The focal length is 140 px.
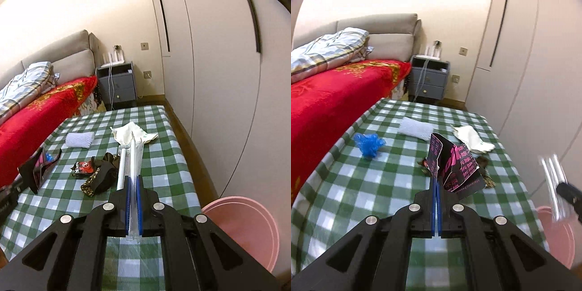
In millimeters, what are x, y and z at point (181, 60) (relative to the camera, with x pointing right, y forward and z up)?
(238, 726, 532)

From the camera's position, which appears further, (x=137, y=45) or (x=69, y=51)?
(x=137, y=45)

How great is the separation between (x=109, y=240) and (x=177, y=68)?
1.008 meters

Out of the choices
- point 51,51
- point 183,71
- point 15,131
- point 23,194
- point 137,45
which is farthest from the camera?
point 137,45

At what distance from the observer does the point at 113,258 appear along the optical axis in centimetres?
15.3

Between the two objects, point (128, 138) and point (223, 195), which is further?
point (223, 195)

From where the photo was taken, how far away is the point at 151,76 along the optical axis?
143.4cm

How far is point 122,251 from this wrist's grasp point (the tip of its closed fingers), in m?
0.134

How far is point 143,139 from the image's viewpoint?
1.320ft

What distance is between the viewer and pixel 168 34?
2.594ft

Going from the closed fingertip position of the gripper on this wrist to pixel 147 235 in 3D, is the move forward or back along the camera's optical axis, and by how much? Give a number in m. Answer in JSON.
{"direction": "back", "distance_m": 0.063}

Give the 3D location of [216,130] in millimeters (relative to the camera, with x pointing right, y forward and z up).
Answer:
(287, 496, 58)

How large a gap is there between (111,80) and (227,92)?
101.4 cm

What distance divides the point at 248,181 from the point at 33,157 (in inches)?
19.78

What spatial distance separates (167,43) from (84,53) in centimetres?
77.5

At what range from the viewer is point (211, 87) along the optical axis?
0.464m

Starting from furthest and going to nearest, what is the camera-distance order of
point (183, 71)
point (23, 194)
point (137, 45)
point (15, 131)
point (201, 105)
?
point (137, 45) > point (183, 71) > point (201, 105) > point (15, 131) > point (23, 194)

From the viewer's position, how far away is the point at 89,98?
935 mm

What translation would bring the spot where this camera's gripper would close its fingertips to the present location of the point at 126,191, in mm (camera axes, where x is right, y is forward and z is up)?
(-3, -35, 5)

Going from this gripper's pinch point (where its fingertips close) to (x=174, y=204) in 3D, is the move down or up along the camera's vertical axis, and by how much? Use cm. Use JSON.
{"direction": "down", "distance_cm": 6.9}

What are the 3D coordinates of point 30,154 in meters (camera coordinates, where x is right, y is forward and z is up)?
(-0.394, 0.352, -0.029)

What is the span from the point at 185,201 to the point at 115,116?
1.478ft

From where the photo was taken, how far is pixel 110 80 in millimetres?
1104

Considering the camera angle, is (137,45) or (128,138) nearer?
(128,138)

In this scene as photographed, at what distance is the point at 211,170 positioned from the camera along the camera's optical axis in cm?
57.9

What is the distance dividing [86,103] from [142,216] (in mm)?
978

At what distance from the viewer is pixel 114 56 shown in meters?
1.254
